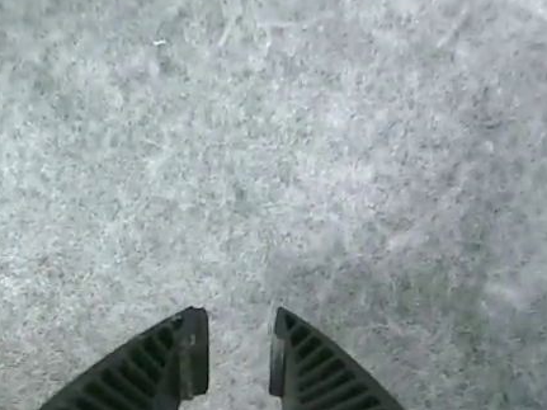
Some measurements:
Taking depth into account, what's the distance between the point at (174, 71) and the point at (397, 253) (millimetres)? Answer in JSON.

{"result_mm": 87}

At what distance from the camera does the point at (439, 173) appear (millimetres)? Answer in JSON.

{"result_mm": 179}

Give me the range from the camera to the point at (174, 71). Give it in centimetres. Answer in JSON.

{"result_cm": 16.1}

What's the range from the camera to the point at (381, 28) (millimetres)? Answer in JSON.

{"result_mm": 170}

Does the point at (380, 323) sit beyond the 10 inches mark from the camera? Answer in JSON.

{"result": false}

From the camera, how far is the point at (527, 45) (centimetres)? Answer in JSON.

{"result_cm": 17.8}

